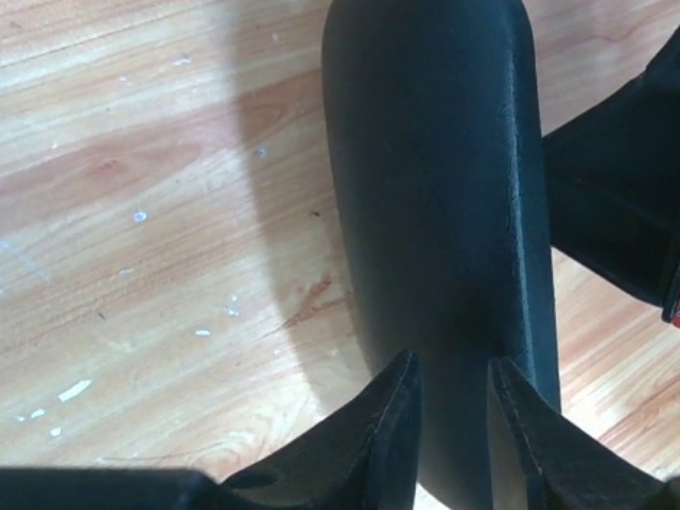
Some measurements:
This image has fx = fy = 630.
Looking at this photo, what's the depth of the spot at pixel x=231, y=367? I need it in cm.
Answer: 21.1
Looking at this photo, what's the depth of the spot at pixel x=478, y=94? I need it in cm.
Answer: 14.2
Looking at this photo, what's the depth of the spot at pixel x=503, y=81? I need it in cm.
Answer: 14.1
Looking at this photo, what's the depth of the spot at pixel x=103, y=127? I need it in cm.
Answer: 18.3
Looking at this photo, what's the depth of the spot at pixel x=160, y=174? I need it in cm.
Answer: 19.1
Looking at this photo, what's the depth of the spot at pixel x=321, y=351? I need it in cm.
Answer: 22.2
